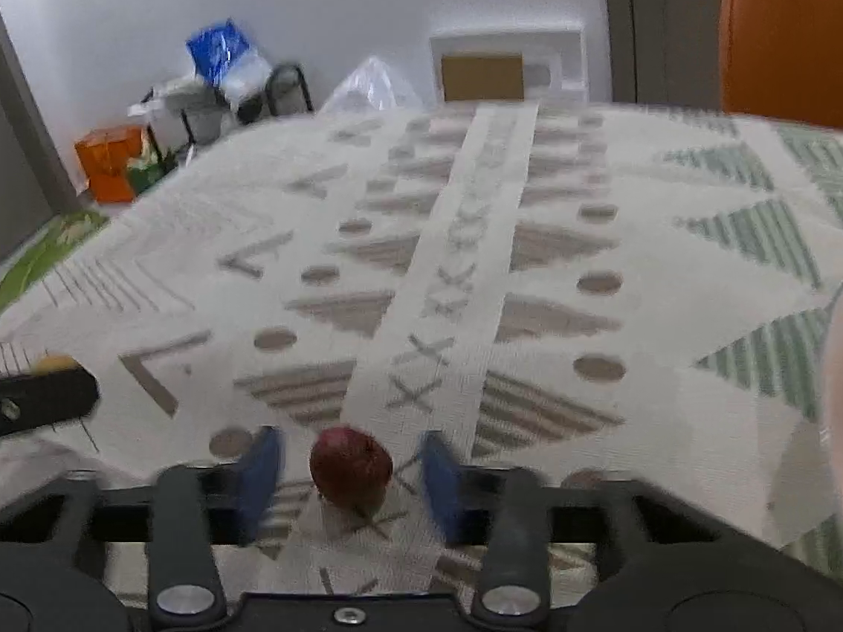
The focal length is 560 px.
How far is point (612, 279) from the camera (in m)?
0.210
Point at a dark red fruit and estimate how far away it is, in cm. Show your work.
Pixel: (351, 469)
Opposite edges: (311, 454), (387, 484)
Apparent size = sqrt((387 - 311)^2 + (484 - 454)^2) = 82 px
Physical size ≈ 2.4 cm
Distance from the camera = focal length * physical size / apparent size = 560 * 2.4 / 82 = 16.4 cm
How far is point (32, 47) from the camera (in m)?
2.117
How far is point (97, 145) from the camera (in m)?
2.223
